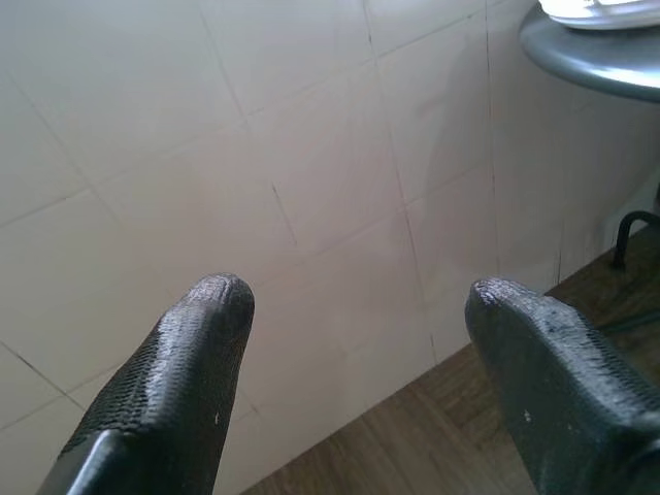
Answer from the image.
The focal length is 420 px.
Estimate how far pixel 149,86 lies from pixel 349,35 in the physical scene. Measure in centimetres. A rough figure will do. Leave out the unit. 25
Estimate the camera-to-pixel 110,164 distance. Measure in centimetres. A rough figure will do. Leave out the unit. 47
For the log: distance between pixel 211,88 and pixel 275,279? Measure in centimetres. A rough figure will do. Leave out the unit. 30
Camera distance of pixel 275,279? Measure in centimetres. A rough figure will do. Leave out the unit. 66
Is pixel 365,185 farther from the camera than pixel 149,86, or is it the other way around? pixel 365,185
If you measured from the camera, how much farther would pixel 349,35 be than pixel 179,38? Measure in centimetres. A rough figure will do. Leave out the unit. 8
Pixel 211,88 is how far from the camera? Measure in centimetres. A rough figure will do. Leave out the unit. 48
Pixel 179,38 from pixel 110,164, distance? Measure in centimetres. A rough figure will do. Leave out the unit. 16
